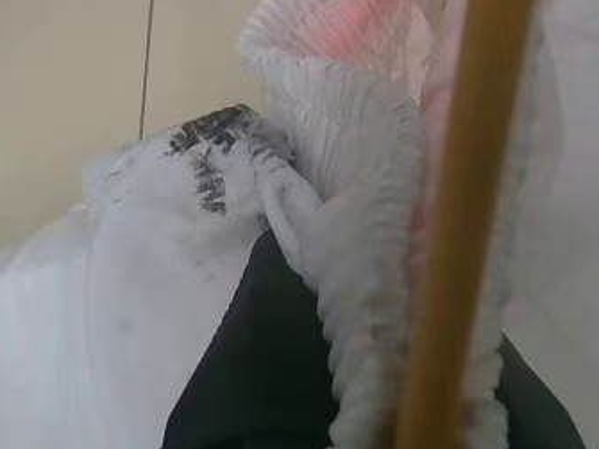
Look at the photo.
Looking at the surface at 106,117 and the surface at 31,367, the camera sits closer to the surface at 31,367.
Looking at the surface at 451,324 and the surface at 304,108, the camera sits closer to the surface at 451,324.
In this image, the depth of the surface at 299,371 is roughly 66 millimeters.
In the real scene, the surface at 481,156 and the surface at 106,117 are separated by 277 millimeters, point to point.
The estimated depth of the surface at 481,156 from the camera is 67 millimeters.
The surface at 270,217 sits 78 millimeters from the camera.
